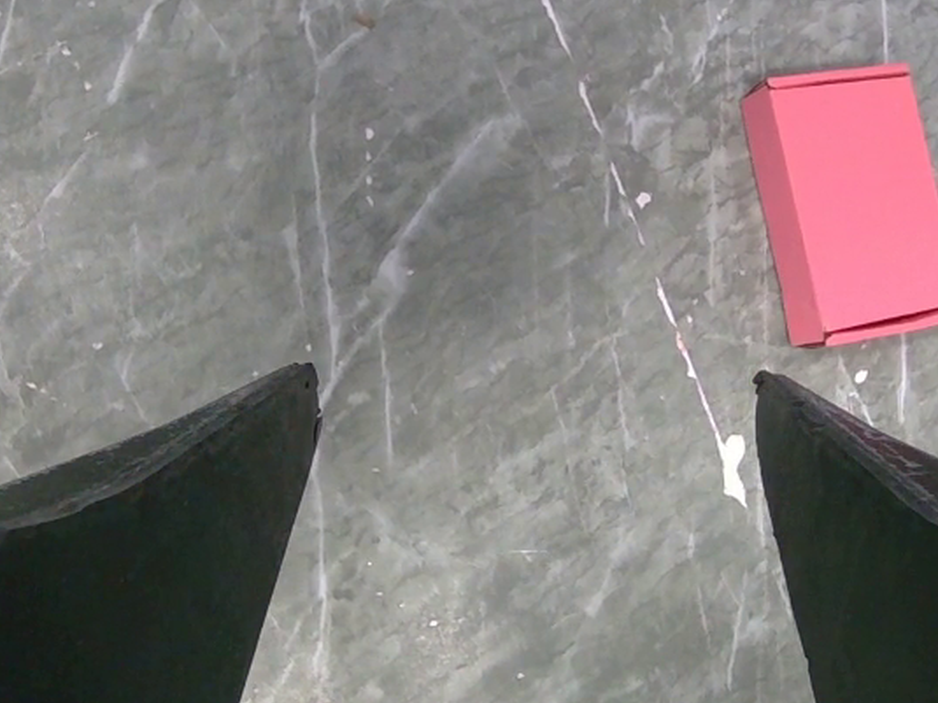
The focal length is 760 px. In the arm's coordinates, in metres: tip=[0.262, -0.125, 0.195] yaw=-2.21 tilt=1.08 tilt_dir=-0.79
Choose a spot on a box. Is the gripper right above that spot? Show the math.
Box: pixel (842, 167)
Going straight down, the gripper lands at: (435, 404)
Gap right in the picture ~ 0.185 m
Gap up in the picture ~ 0.115 m
Picture right, in the arm's axes = (cos(yaw), sin(yaw)) = (cos(-2.21), sin(-2.21)) = (-0.597, -0.803)
Picture up, in the arm's axes = (-sin(yaw), cos(yaw)) = (0.803, -0.597)
Move = gap right * picture right + gap up * picture up = 0.185 * (-0.597, -0.803) + 0.115 * (0.803, -0.597) = (-0.018, -0.217) m
Target = tip + move = (0.262, -0.125) + (-0.018, -0.217) = (0.244, -0.342) m
Length of the move = sqrt((-0.018)**2 + (-0.217)**2) = 0.218 m
Lined up (within 0.02 m)? 0.218 >= 0.02, so no
